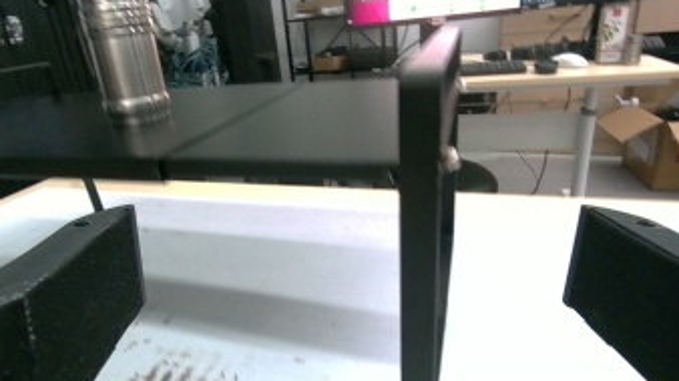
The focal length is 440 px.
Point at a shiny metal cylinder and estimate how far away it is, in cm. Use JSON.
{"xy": [113, 9], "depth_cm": 25.1}
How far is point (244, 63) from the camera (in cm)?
243.1
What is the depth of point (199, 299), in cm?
34.5
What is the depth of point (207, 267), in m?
0.390
